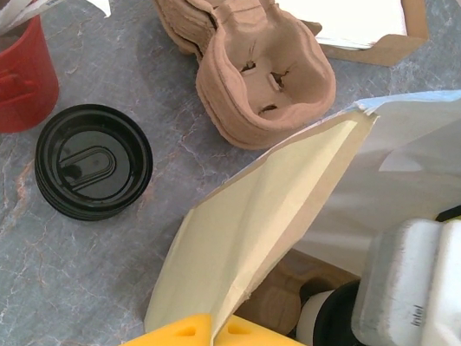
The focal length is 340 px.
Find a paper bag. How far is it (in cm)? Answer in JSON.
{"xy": [281, 199], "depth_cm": 8.6}
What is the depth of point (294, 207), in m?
0.082
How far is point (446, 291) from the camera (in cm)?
9.7
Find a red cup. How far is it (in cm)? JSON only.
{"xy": [5, 93], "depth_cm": 24.1}
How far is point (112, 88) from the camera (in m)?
0.344
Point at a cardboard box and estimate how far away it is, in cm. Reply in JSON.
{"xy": [392, 48], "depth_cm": 41.0}
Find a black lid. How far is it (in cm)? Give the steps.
Pixel: (94, 158)
Edge pixels: (35, 162), (152, 162)
Span in the image = 152 − 35 = 117 px
Real span ≈ 9.0 cm
Depth = focal length × real span ÷ span in the image = 340 × 9.0 ÷ 117 = 26.2 cm
